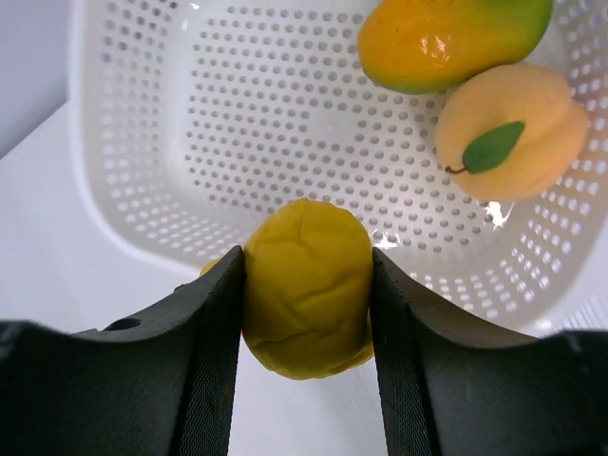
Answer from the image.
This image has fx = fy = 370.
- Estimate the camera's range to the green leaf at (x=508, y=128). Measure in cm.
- It's 18 cm away.
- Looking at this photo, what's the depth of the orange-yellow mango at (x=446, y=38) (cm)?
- Close to 21 cm.
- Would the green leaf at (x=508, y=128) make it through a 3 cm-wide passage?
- Yes
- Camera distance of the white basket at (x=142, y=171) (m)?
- 0.32 m from the camera.
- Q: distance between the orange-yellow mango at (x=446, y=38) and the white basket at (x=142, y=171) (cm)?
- Around 26 cm.
